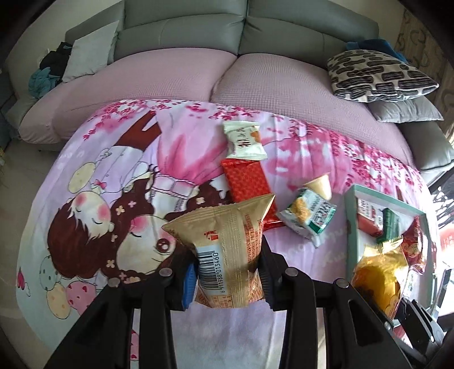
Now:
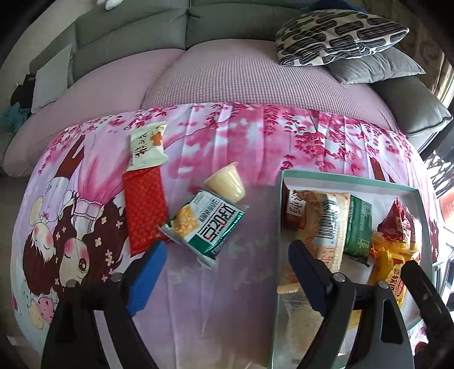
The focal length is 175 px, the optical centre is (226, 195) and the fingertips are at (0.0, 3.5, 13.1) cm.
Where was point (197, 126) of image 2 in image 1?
[284, 135]
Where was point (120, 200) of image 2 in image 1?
[220, 184]
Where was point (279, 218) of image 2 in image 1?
[353, 218]
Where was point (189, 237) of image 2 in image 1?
[308, 221]
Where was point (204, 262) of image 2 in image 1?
[312, 242]
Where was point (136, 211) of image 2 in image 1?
[246, 197]
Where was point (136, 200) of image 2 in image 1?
[244, 187]
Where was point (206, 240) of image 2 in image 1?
[317, 225]
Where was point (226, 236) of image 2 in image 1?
[326, 224]
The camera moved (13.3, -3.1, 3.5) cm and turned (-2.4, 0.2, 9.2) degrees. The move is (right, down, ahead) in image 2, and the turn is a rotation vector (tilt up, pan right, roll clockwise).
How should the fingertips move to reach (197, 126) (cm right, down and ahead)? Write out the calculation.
Same point in image 1: (284, 135)
Lens distortion: too large to triangulate
Depth ≈ 26.1 cm
Right of the camera ≈ -4.6 cm
Down from the camera ≈ -11.0 cm
Offset = (right, down, depth) - fingertips = (-4.6, -11.0, 26.1) - (0.0, 3.5, 13.1) = (-4.6, -14.5, 13.0) cm
Between the fingers? no
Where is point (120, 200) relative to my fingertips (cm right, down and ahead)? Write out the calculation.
Same point in image 1: (220, 184)
Lens distortion: too large to triangulate
Depth ≈ 20.8 cm
Right of the camera ≈ -14.5 cm
Down from the camera ≈ 0.7 cm
Offset = (right, down, depth) - fingertips = (-14.5, 0.7, 20.8) - (0.0, 3.5, 13.1) = (-14.5, -2.8, 7.7) cm
Between the fingers? no
